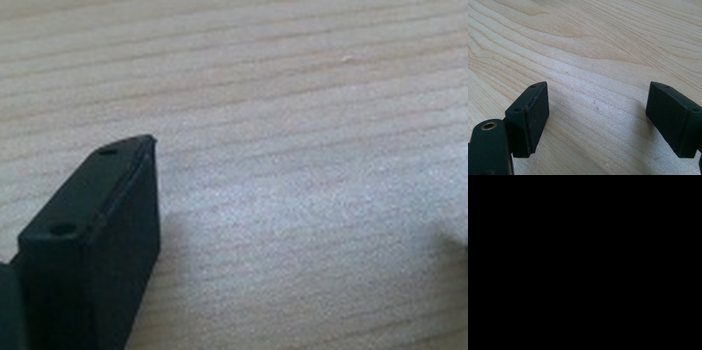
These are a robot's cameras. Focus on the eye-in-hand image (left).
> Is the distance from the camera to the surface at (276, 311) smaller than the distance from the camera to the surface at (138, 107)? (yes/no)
yes
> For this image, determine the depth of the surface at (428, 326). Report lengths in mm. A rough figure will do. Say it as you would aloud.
one hundred millimetres
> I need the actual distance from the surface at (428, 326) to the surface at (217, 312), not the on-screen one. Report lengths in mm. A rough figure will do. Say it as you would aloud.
thirty-nine millimetres
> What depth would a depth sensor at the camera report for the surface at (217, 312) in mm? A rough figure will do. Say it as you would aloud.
one hundred three millimetres
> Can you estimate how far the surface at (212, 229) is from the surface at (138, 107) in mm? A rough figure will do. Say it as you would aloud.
thirty-four millimetres
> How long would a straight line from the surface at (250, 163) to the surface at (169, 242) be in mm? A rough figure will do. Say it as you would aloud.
twenty-three millimetres
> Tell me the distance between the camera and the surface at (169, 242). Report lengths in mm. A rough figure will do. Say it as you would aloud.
one hundred ten millimetres
